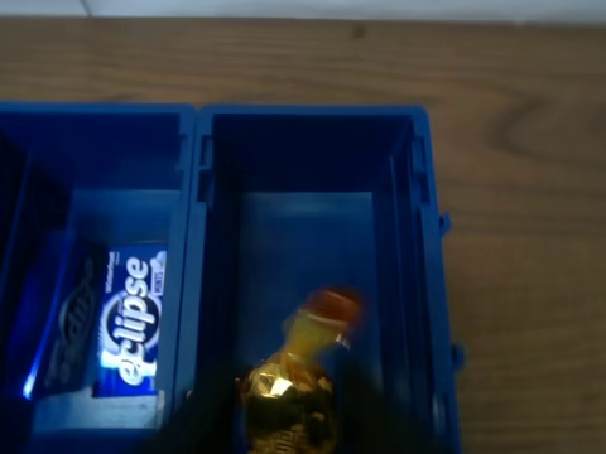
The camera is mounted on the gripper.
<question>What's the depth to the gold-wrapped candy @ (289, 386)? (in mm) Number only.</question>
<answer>85</answer>
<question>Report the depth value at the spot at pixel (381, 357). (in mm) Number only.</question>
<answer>212</answer>
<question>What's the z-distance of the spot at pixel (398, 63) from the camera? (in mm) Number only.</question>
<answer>285</answer>
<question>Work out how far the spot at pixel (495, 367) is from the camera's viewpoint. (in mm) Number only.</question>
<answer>225</answer>
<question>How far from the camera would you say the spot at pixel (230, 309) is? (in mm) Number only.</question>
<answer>206</answer>
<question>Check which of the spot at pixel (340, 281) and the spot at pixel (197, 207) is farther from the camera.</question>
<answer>spot at pixel (340, 281)</answer>
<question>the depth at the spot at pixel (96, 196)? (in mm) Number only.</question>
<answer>235</answer>
